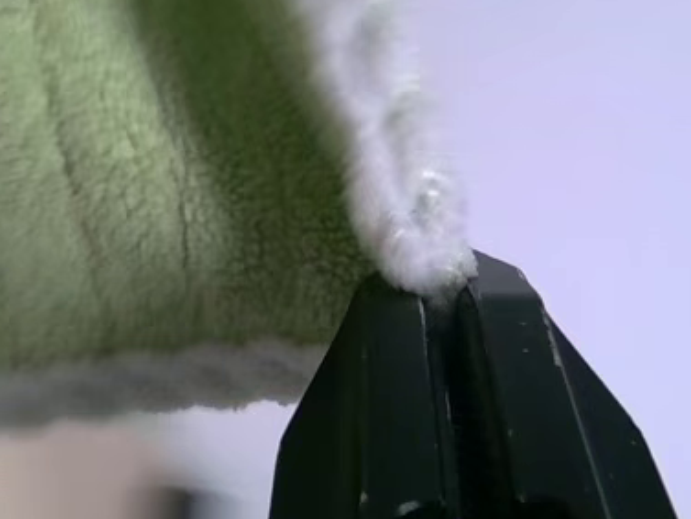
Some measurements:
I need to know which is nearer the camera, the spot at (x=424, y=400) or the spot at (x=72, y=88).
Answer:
The spot at (x=424, y=400)
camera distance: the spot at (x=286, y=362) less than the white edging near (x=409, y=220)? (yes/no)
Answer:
No
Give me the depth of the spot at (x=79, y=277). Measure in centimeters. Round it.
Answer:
10 cm
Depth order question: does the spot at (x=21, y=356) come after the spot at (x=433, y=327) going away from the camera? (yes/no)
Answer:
Yes
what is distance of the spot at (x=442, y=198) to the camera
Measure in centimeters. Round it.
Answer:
8 cm
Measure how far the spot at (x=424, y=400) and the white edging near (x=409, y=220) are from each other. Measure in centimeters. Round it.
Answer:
2 cm
